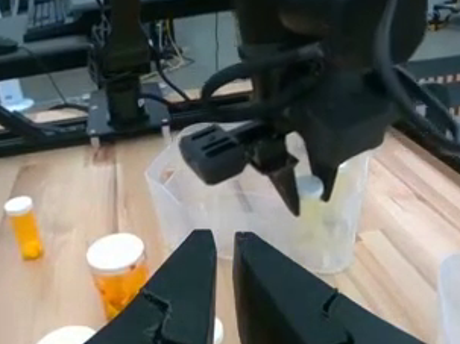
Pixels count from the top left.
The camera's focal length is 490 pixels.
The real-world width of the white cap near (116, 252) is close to 4.3 cm.
